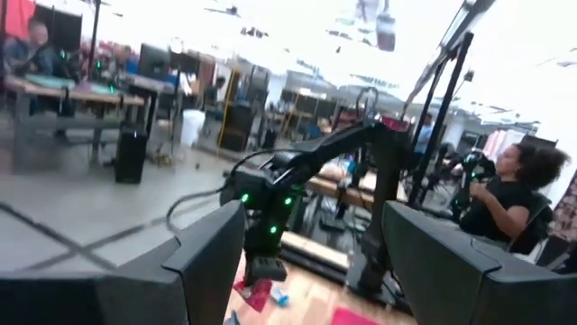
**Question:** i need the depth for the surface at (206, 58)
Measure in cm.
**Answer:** The camera is 503.1 centimetres from the surface at (206, 58).

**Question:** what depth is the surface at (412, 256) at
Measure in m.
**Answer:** Roughly 0.085 metres from the viewpoint.

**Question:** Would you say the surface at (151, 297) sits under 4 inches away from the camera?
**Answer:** yes

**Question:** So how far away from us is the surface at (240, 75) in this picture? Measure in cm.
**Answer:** About 509.8 centimetres.

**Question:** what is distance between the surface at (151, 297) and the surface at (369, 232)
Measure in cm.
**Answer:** Close to 72.5 centimetres.

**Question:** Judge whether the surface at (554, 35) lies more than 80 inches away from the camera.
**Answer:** yes

